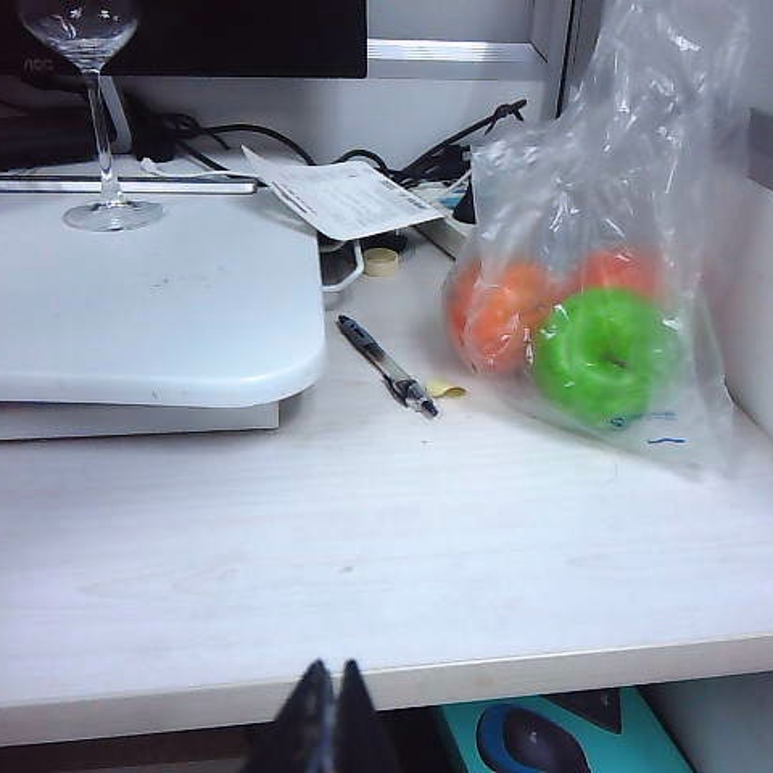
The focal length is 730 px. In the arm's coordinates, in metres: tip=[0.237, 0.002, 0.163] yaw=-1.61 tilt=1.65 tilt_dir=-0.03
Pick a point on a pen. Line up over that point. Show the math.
Pen: at (387, 369)
Spot straight below the gripper: below the image
Gap right in the image ≈ -0.008 m
Gap up in the image ≈ 0.370 m
Image right, in the arm's axes = (cos(yaw), sin(yaw)) = (cos(-1.61), sin(-1.61)) = (-0.039, -0.999)
Image up, in the arm's axes = (-sin(yaw), cos(yaw)) = (0.999, -0.039)
Move = gap right × image right + gap up × image up = -0.008 × (-0.039, -0.999) + 0.370 × (0.999, -0.039) = (0.370, -0.006) m
Target = tip + move = (0.237, 0.002) + (0.370, -0.006) = (0.607, -0.004) m
Distance to move = √(0.370² + (-0.006)²) = 0.370 m
Lined up before moving (within 0.02 m)? 0.370 ≥ 0.02, so no
